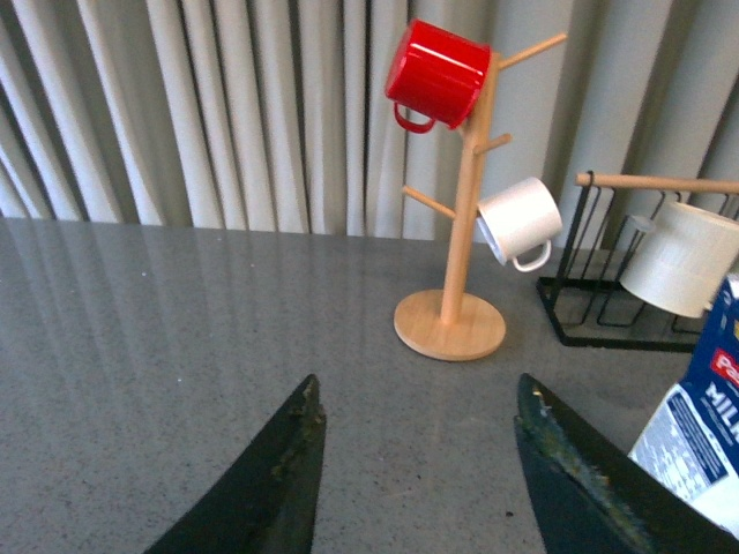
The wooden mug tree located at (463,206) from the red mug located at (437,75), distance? Roughly 12.7 cm in a straight line.
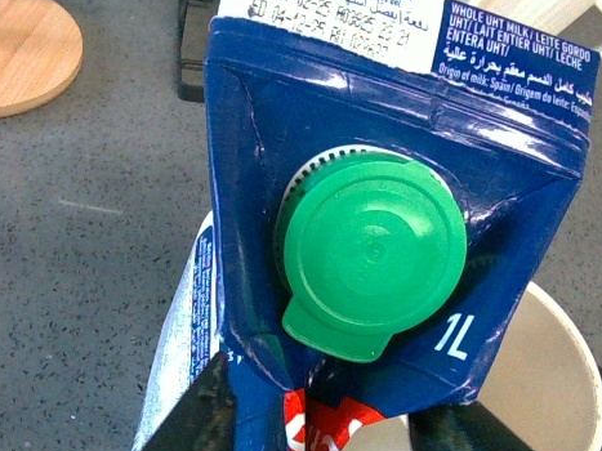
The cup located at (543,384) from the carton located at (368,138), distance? Roughly 18.4 cm in a straight line.
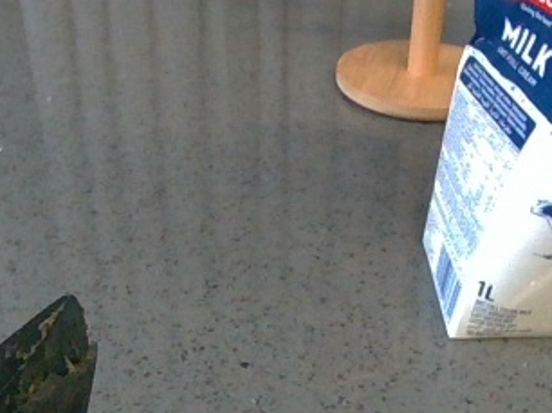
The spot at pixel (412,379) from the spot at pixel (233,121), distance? Roughly 25.0 cm in a straight line.
